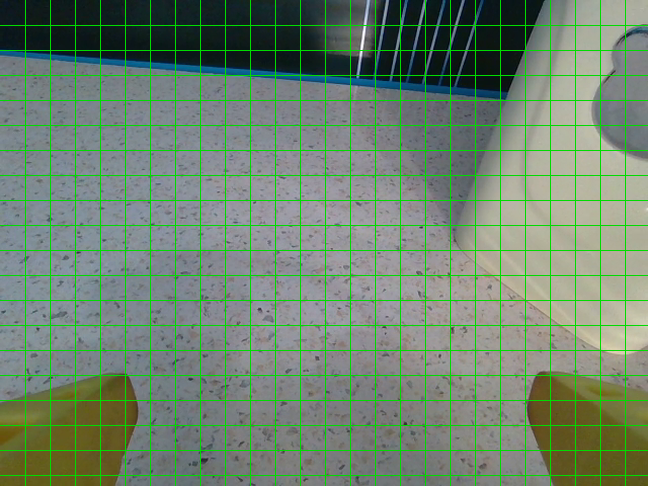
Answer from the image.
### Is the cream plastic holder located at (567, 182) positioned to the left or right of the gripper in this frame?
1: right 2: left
1: right

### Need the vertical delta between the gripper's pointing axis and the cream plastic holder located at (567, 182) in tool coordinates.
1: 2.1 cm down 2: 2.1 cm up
2: 2.1 cm up

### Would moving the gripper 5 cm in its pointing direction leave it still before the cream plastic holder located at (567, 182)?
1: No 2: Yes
2: Yes

